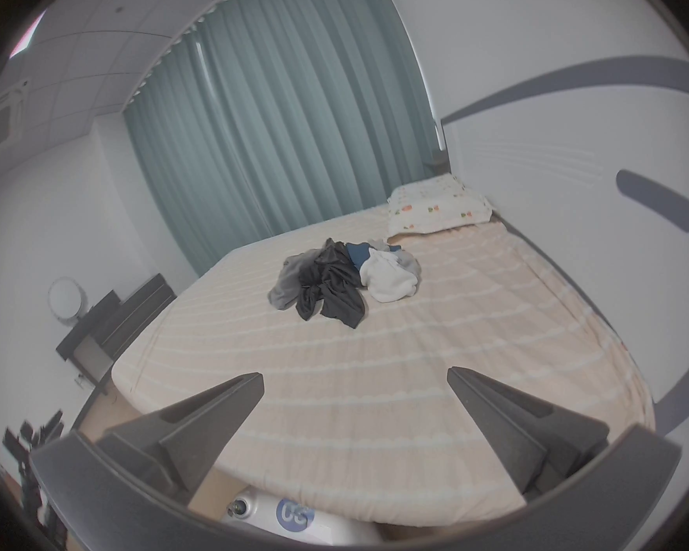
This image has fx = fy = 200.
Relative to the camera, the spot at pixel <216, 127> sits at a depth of 1.46 metres.
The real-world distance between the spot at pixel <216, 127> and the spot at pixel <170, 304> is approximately 1.64 metres.
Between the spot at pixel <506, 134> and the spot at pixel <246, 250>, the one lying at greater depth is the spot at pixel <246, 250>.
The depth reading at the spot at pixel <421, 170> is 1.48 metres.
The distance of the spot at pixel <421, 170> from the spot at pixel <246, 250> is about 1.61 metres.
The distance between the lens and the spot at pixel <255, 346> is 0.54 metres.
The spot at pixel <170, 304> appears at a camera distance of 1.18 metres.
